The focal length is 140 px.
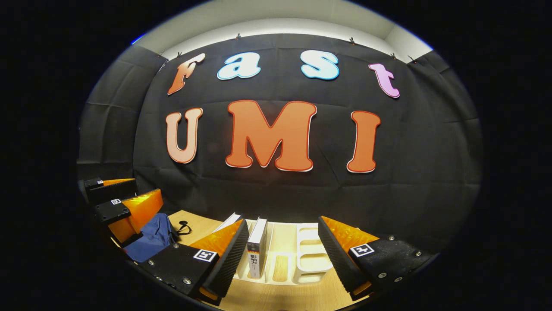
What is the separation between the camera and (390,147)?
1.640ft

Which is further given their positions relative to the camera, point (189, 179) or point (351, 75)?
point (189, 179)

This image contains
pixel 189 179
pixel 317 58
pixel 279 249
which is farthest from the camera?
pixel 189 179

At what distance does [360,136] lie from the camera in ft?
1.659

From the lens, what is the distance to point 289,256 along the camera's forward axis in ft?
1.388

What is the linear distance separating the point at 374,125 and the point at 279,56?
1.999ft

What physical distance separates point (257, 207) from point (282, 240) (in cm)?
22.7

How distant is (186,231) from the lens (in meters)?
0.523

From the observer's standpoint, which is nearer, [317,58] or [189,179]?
[317,58]

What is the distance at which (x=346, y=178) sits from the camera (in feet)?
1.749

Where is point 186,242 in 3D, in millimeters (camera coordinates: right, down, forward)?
(-423, 442, 428)

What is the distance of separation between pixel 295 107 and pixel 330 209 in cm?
52.9

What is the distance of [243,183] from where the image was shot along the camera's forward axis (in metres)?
0.595

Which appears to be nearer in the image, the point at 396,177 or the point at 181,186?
the point at 396,177

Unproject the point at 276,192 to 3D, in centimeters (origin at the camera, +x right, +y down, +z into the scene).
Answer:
(-0.3, 16.3, 58.5)

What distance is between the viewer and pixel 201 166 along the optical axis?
0.603 metres

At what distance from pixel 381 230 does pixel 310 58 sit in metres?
1.163

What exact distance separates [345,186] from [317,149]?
0.225 metres

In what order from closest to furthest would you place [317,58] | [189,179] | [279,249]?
[279,249], [317,58], [189,179]

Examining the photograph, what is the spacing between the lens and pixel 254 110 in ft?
1.735

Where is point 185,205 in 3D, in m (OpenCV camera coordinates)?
(-0.601, 0.346, 0.721)

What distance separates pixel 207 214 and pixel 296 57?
43.73 inches

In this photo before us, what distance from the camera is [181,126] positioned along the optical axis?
1.926ft
